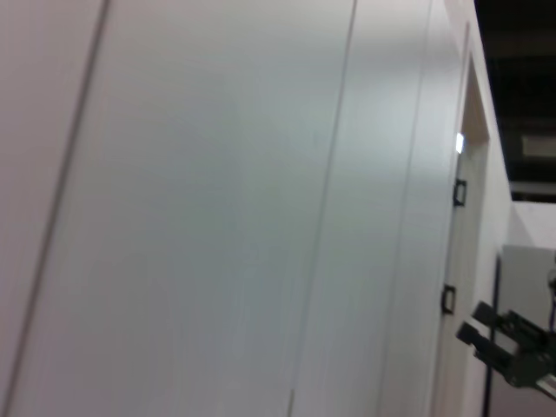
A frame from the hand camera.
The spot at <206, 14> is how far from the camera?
42.3 centimeters from the camera.

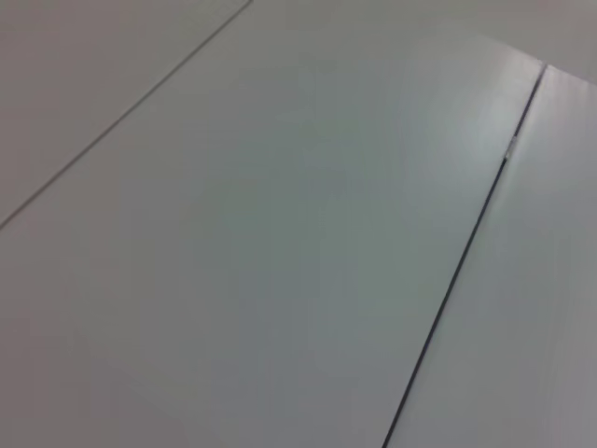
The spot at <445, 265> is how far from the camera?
58.0 centimeters from the camera.

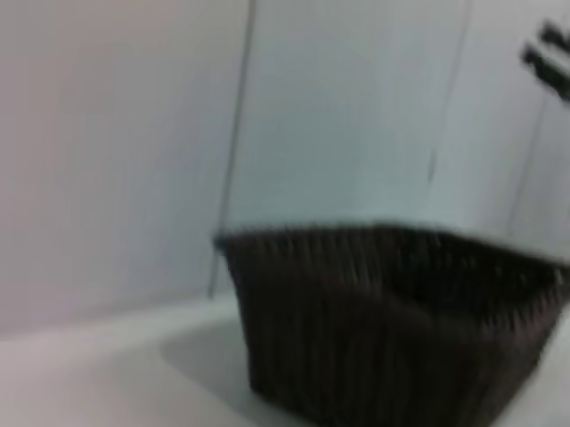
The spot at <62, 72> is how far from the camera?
22.2 centimeters from the camera.

